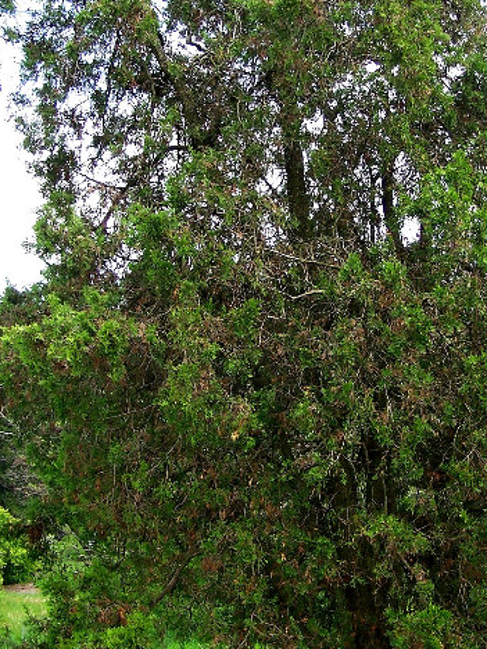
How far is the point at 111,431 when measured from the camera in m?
5.33

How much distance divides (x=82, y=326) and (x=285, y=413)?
1.30 meters

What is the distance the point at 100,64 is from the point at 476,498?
13.0 feet

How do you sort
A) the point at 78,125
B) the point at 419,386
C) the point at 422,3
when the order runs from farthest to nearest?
1. the point at 78,125
2. the point at 422,3
3. the point at 419,386

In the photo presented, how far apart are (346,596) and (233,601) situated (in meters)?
0.93

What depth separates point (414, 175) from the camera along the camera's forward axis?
215 inches

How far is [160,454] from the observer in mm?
5212

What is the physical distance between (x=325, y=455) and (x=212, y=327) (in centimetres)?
100

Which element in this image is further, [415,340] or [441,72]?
[441,72]

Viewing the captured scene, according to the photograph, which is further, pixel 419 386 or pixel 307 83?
pixel 307 83

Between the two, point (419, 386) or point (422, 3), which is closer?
point (419, 386)

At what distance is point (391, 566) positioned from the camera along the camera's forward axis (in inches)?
195

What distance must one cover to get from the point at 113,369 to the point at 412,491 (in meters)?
1.83

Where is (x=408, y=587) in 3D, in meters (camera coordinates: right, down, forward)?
(1.00, 1.59, 5.05)

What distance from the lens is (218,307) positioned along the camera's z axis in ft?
17.2

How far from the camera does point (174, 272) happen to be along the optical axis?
4.91m

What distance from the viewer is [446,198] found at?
4.51m

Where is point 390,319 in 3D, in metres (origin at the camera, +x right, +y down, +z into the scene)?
(0.86, -0.03, 4.77)

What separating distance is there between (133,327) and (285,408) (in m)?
1.08

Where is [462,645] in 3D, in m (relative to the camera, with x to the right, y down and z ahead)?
(1.23, 1.79, 4.66)

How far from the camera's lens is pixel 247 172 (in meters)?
5.47

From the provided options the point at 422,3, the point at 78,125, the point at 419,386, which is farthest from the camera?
the point at 78,125

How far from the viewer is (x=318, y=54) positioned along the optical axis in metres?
5.20
